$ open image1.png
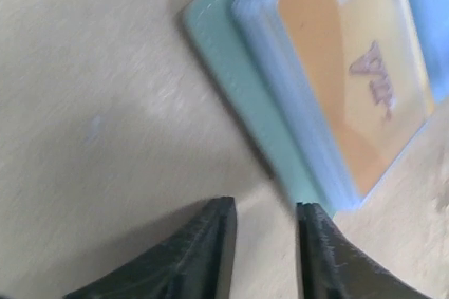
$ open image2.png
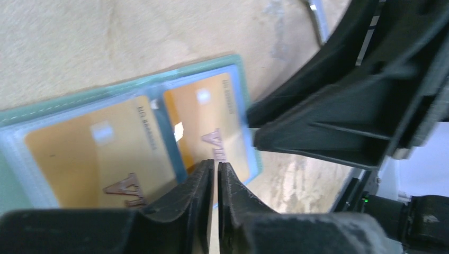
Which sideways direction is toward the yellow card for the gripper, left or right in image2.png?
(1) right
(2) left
2
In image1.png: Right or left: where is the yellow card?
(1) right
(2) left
1
